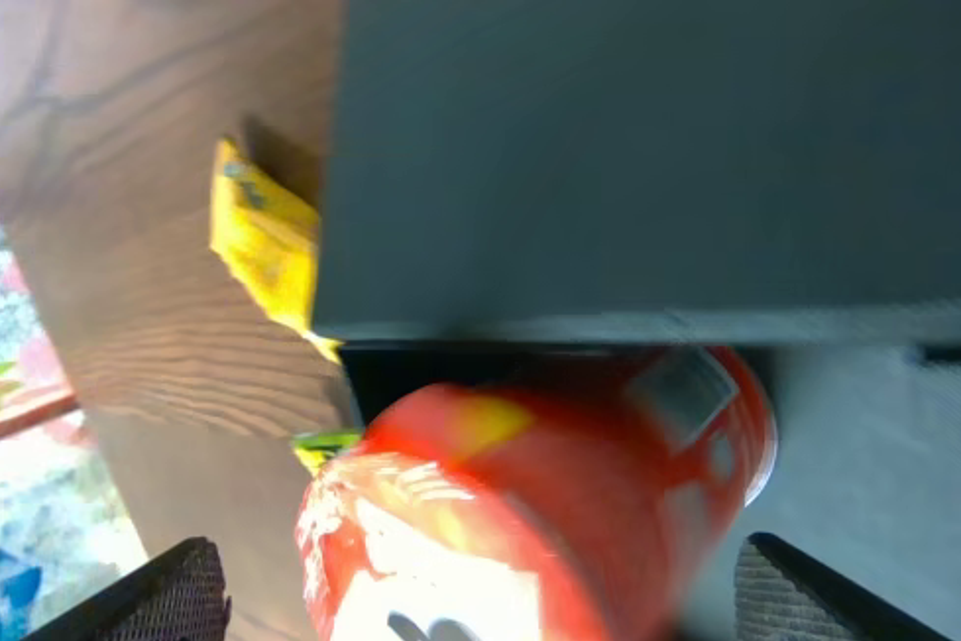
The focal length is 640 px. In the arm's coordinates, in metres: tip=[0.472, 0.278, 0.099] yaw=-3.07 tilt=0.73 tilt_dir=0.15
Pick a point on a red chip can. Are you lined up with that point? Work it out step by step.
Red chip can: at (511, 524)
Spot straight below the gripper: (506, 551)
Offset right in the image ≈ 0.000 m
Offset up in the image ≈ 0.005 m
Image right, in the arm's axes = (cos(yaw), sin(yaw)) = (cos(-3.07), sin(-3.07)) = (-0.997, -0.072)
Image up, in the arm's axes = (-sin(yaw), cos(yaw)) = (0.072, -0.997)
Move = offset right × image right + offset up × image up = 0.000 × (-0.997, -0.072) + 0.005 × (0.072, -0.997) = (0.000, -0.005) m
Goal = tip + move = (0.472, 0.278) + (0.000, -0.005) = (0.472, 0.273) m
Length of the move = √(0.000² + (-0.005)²) = 0.005 m
Lined up (within 0.02 m)? 0.005 < 0.02, so yes
